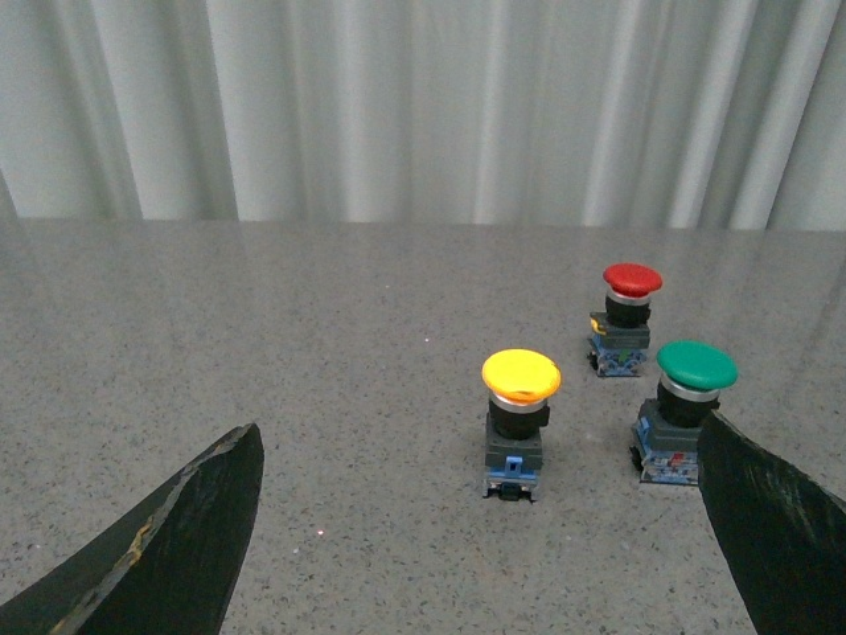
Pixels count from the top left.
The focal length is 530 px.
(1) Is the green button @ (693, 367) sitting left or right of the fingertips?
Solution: right
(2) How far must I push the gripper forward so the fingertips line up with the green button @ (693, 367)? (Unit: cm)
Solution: 14.0 centimetres
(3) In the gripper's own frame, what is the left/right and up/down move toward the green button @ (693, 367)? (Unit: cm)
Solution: 12.7 centimetres to the right, 8.1 centimetres down
